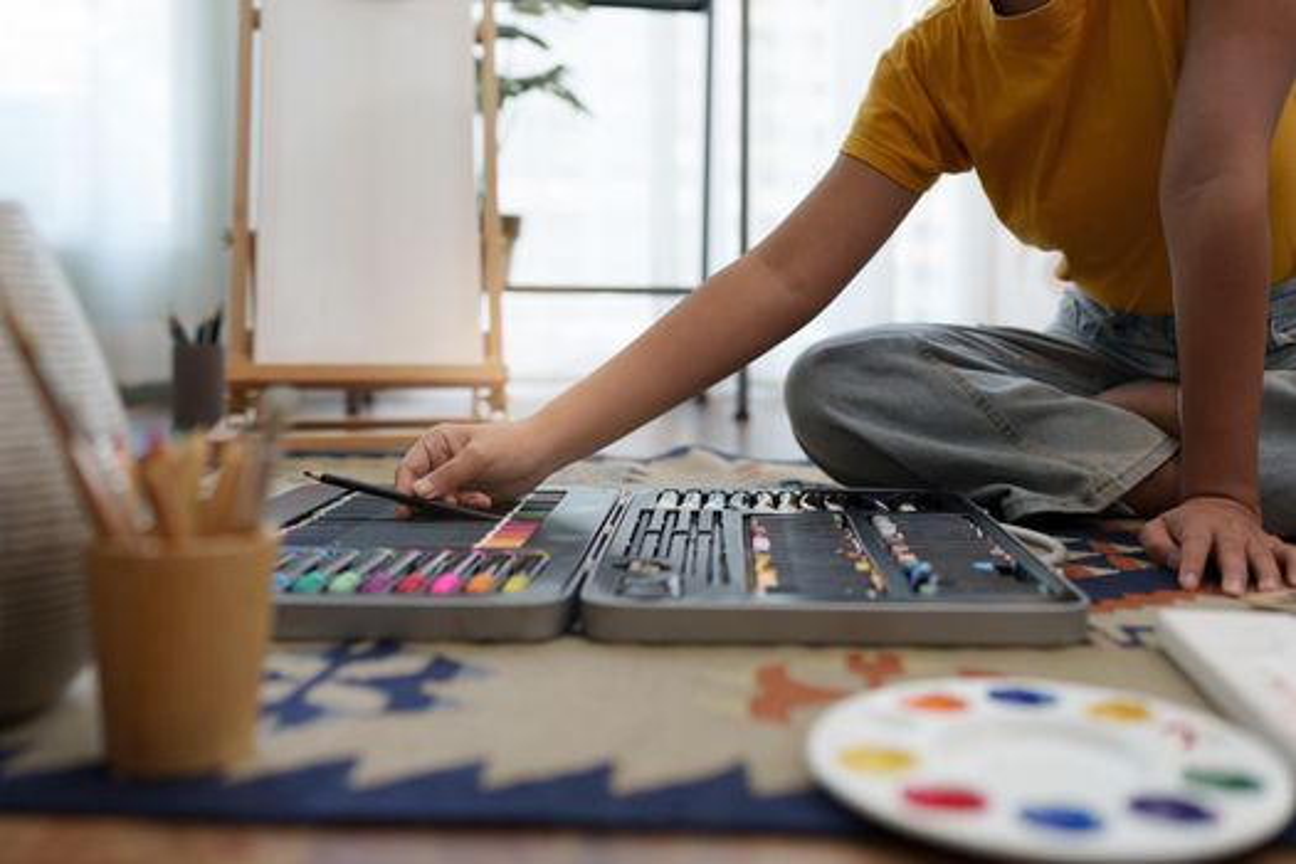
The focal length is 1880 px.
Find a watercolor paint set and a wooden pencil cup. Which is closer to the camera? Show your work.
Watercolor paint set: pixel (667, 569), depth ≈ 111.2 cm
Wooden pencil cup: pixel (181, 650), depth ≈ 84.2 cm
Comparison: 84.2 < 111.2
Answer: wooden pencil cup
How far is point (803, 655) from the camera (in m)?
1.03
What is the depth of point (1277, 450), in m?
1.42
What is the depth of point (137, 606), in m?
0.84
